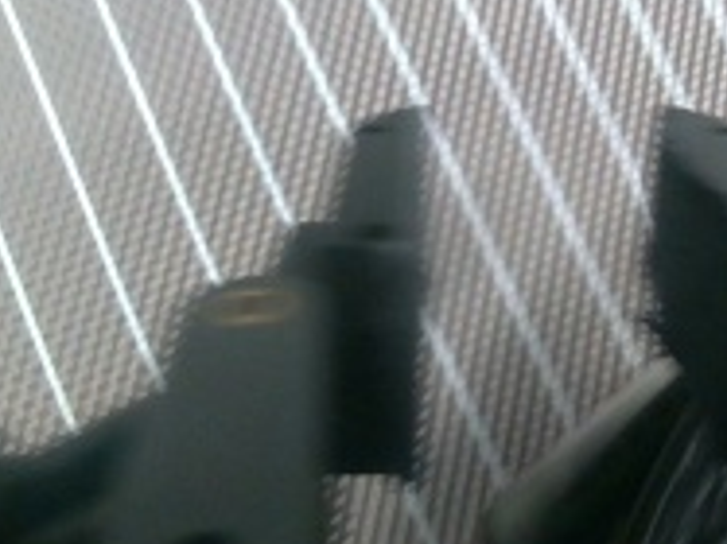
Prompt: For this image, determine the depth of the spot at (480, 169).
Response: Around 5.0 inches

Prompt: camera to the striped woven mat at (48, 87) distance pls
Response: Around 5.2 inches

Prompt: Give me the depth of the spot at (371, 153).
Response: Around 4.0 inches

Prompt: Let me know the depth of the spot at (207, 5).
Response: Around 5.2 inches

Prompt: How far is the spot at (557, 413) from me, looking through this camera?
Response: Around 4.7 inches

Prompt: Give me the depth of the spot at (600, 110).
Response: Around 5.0 inches

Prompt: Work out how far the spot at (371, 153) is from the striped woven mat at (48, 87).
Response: Around 2.3 inches

